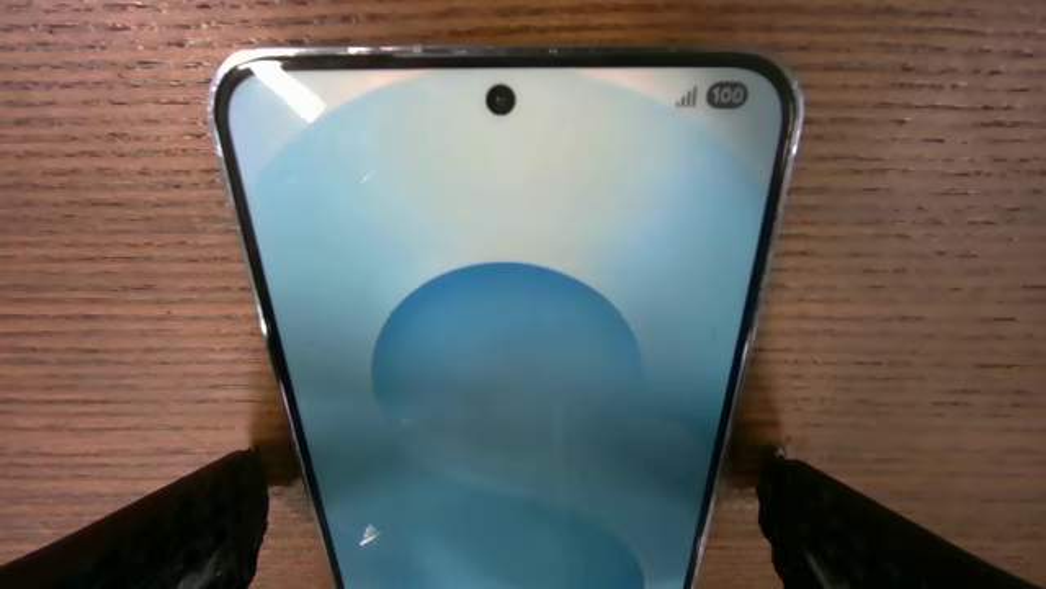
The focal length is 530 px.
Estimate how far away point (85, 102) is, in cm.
7.1
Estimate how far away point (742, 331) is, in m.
0.079
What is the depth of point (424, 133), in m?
0.066
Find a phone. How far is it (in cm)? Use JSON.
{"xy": [507, 203], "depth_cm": 6.9}
